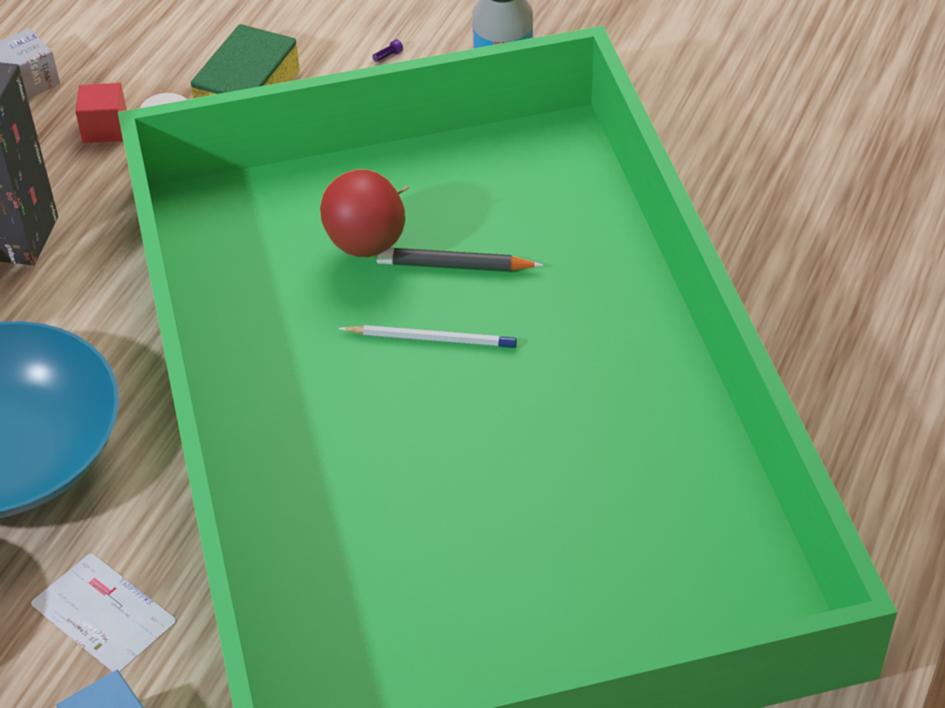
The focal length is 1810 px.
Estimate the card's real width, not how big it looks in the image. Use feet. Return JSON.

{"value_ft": 0.2}

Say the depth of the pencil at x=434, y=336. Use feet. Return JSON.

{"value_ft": 4.4}

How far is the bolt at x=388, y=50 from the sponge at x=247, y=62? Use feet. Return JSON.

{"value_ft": 0.4}

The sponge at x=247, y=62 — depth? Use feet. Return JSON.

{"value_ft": 5.0}

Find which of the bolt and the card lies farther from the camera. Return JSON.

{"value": "bolt"}

